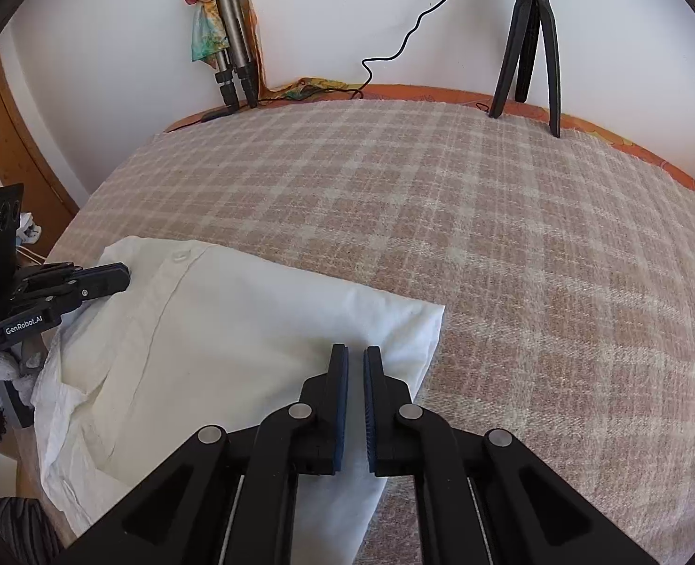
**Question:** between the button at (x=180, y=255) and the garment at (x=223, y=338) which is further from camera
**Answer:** the button

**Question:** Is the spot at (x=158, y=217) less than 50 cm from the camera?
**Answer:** yes

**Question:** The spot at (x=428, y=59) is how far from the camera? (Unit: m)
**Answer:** It's roughly 0.290 m from the lens.

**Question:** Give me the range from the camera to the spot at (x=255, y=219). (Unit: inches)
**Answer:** It's roughly 7.6 in from the lens.

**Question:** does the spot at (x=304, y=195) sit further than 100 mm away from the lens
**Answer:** yes

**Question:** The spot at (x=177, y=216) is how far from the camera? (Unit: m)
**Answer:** Maybe 0.221 m.

